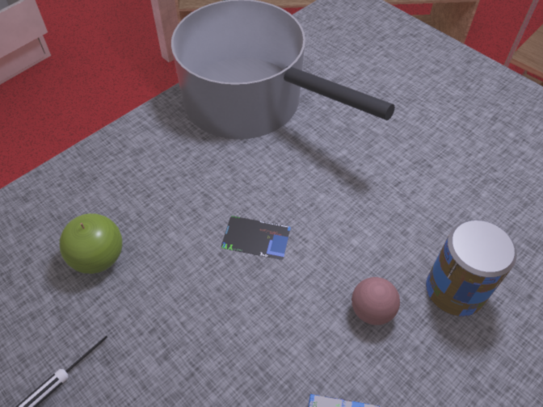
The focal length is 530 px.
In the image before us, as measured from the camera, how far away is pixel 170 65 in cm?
199.8

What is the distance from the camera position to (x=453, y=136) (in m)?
0.840

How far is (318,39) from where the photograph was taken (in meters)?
0.977

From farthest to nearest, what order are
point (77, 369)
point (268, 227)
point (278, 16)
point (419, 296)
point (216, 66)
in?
1. point (216, 66)
2. point (278, 16)
3. point (268, 227)
4. point (419, 296)
5. point (77, 369)

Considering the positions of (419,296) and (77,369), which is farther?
(419,296)

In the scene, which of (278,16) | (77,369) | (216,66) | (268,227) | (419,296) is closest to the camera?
(77,369)

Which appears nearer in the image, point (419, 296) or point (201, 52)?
point (419, 296)

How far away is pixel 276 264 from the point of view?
27.74 inches

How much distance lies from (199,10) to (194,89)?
0.502 ft

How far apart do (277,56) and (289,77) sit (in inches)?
6.90

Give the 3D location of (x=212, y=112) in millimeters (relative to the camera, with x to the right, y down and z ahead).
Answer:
(-87, -136, 795)

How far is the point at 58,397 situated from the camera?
1.973 ft

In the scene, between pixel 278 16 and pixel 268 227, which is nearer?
pixel 268 227

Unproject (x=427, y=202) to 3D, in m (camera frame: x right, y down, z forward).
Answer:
(0.221, -0.002, 0.765)

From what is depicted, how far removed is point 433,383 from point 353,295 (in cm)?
13.2

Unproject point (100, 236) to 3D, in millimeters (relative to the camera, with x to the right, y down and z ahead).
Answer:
(-210, 40, 651)

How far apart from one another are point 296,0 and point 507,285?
98.5 cm

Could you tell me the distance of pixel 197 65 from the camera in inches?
35.75

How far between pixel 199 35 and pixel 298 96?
0.630 ft

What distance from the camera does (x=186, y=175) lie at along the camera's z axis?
79.1 centimetres

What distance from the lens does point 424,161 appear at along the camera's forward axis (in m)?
0.810

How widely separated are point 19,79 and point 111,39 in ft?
1.252

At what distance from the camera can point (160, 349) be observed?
636 millimetres
